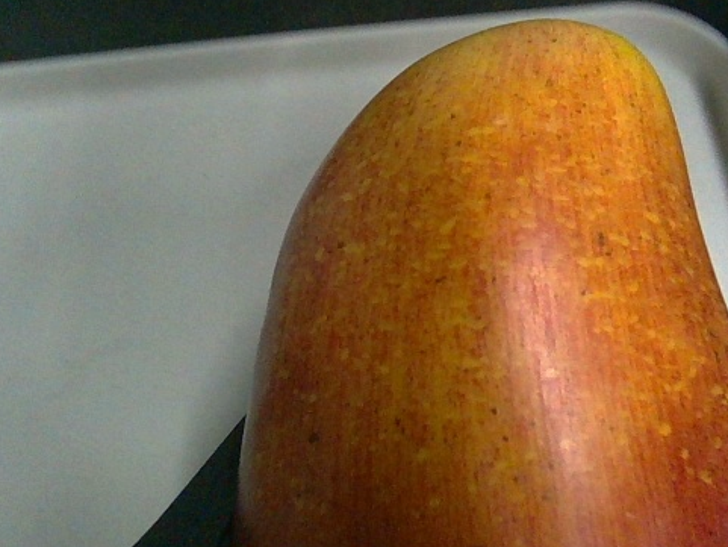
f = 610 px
quick check: the spot at (171, 297) or the dark red mango @ (522, 340) closer to cam?
Answer: the dark red mango @ (522, 340)
quick check: the spot at (595, 199) or the spot at (229, 218) closer to cam?
Answer: the spot at (595, 199)
quick check: the spot at (277, 2) or the spot at (208, 378) closer to cam?
Answer: the spot at (208, 378)
Tell me if the spot at (211, 15) is beyond 0.12 metres from the camera.
Answer: yes
Camera distance of the spot at (173, 14)? Use m.
Answer: 0.207 metres
